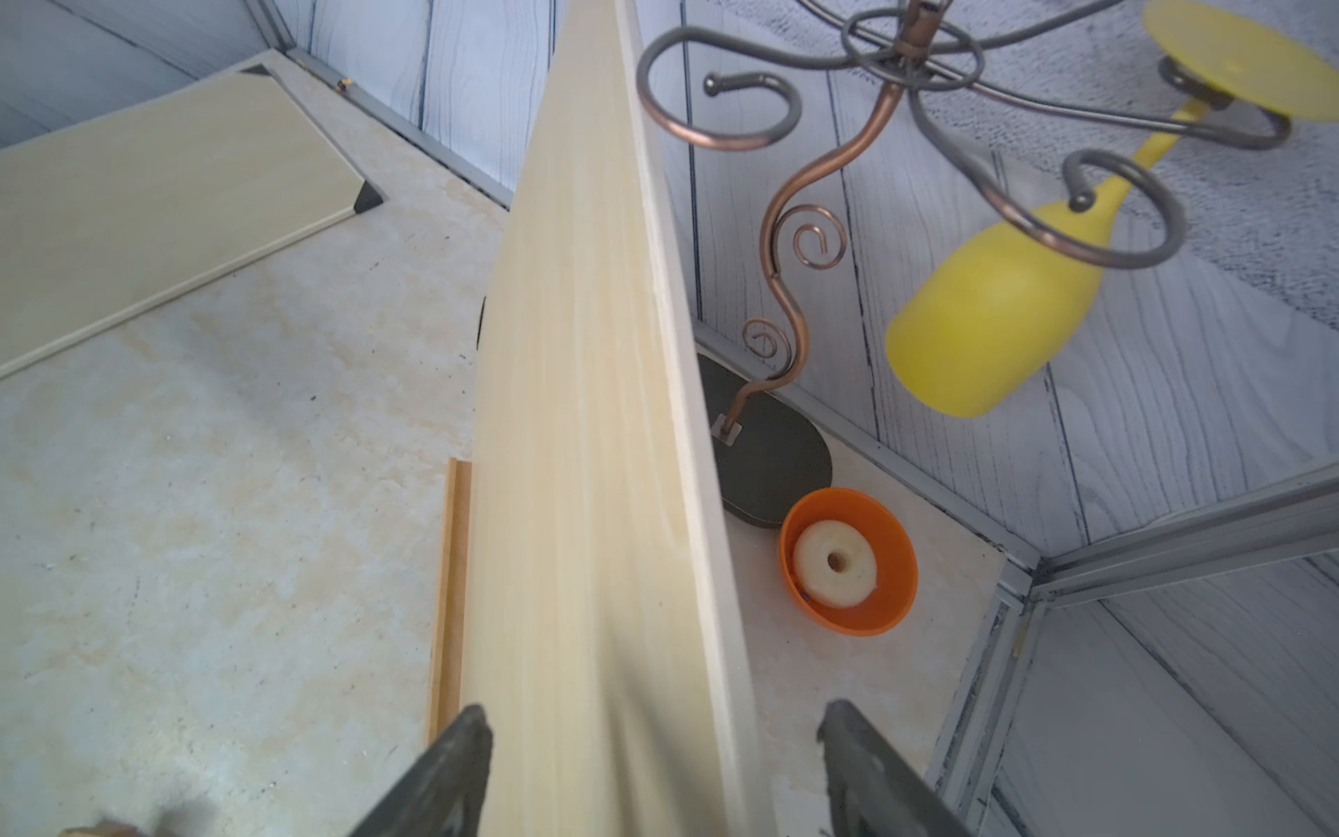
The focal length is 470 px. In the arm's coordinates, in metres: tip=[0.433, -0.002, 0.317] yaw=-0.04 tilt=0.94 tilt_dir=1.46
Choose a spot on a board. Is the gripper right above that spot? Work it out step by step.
Board: pixel (594, 434)
Going straight down, the gripper lands at: (664, 712)
Error right in the image: about -0.021 m
Error up in the image: about 0.072 m
Image right, in the arm's axes = (cos(yaw), sin(yaw)) = (cos(-0.04), sin(-0.04)) = (0.999, -0.040)
Image up, in the arm's axes = (-sin(yaw), cos(yaw)) = (0.040, 0.999)
Move = error right * image right + error up * image up = -0.021 * (0.999, -0.040) + 0.072 * (0.040, 0.999) = (-0.018, 0.073) m
Target = tip + move = (0.433, -0.002) + (-0.018, 0.073) = (0.415, 0.071) m
Distance to move = sqrt((-0.018)^2 + 0.073^2) = 0.075 m
Lined up (within 0.02 m)? 0.075 >= 0.02, so no
